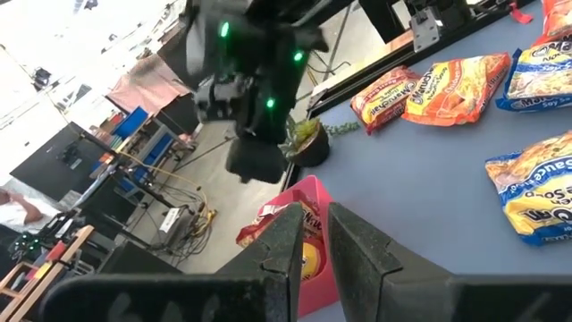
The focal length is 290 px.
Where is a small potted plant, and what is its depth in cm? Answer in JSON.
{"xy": [305, 148], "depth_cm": 56.0}
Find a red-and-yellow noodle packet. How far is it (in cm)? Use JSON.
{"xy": [448, 101], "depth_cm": 42.0}
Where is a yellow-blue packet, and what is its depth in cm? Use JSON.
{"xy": [537, 90], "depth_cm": 32.9}
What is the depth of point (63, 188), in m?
2.714
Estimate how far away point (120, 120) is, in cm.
480.6
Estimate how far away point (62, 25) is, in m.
4.302
